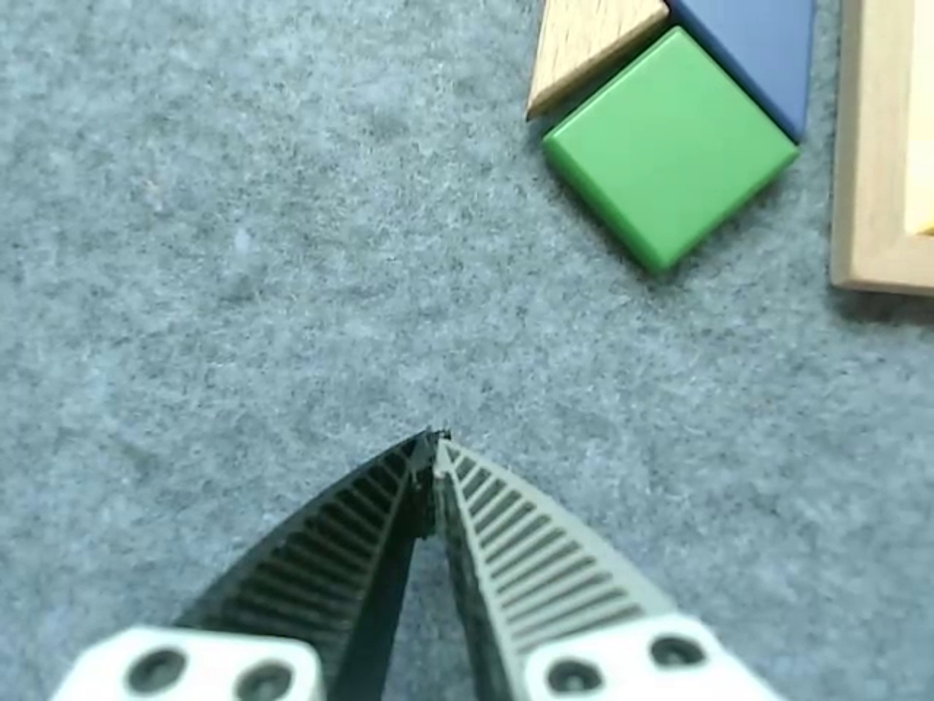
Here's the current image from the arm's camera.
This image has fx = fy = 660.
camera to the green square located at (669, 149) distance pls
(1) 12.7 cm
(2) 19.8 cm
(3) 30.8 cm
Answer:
1
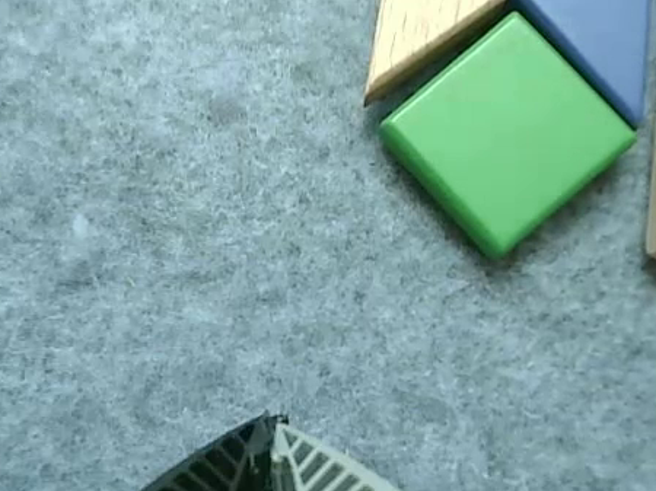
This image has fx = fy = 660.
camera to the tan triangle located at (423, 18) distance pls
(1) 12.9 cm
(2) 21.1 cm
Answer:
1
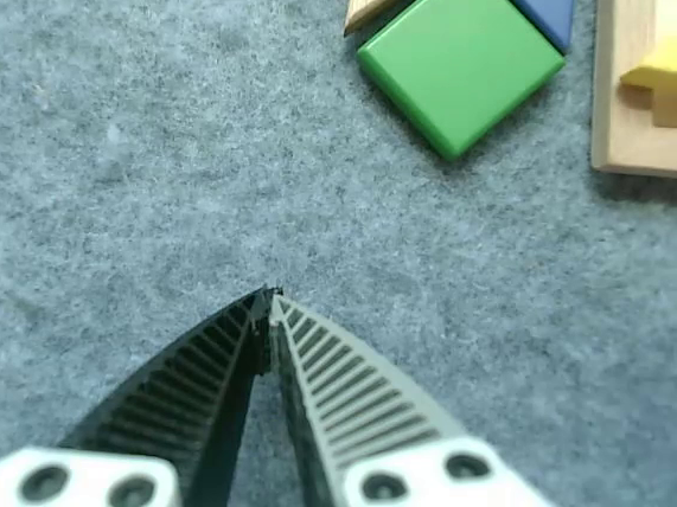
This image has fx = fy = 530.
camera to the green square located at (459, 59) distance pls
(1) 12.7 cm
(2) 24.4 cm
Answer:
1
